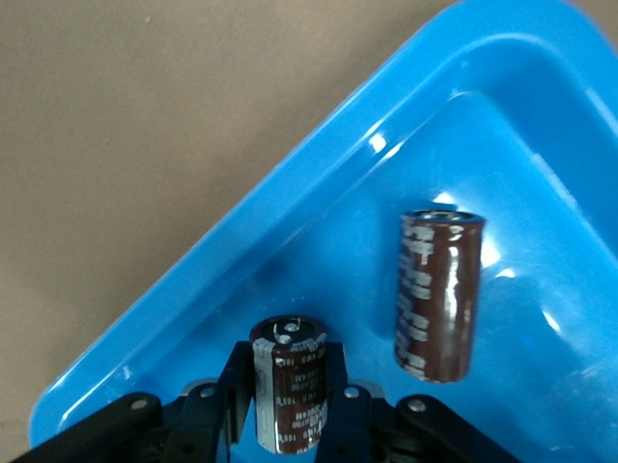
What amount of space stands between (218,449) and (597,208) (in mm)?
155

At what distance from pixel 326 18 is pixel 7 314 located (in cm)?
19.3

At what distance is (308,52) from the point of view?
0.467 feet

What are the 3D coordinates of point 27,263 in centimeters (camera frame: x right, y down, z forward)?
(-12.9, 1.3, 16.8)

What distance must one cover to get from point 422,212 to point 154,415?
11.1 centimetres

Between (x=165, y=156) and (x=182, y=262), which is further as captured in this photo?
(x=165, y=156)

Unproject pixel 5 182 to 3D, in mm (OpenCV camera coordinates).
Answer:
(-132, -23, 160)

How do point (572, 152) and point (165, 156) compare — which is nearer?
point (572, 152)

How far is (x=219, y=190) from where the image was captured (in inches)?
6.13

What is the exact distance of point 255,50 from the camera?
5.64 inches

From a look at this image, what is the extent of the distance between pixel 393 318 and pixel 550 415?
88 mm

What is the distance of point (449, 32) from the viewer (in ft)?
0.357

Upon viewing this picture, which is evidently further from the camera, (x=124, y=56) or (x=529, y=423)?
(x=529, y=423)

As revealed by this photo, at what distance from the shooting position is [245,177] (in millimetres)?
154

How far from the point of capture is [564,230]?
0.492 ft

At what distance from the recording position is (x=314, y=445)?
0.479 feet

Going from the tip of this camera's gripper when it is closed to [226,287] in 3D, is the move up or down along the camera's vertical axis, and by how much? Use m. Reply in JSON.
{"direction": "up", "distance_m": 0.041}

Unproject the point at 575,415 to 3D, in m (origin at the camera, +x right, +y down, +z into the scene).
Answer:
(0.120, 0.082, 0.169)

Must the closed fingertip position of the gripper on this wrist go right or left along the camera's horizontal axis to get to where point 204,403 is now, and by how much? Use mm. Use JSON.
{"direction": "left", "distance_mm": 22}

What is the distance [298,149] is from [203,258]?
0.159 ft

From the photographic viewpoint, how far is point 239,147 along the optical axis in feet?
0.497

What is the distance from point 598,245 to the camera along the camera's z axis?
151 millimetres

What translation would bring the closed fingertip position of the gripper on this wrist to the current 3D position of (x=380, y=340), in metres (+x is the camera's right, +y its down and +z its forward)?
(0.041, -0.016, 0.000)

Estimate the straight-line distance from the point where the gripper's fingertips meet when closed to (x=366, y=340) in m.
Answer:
0.038

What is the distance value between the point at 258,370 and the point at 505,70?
5.38 inches
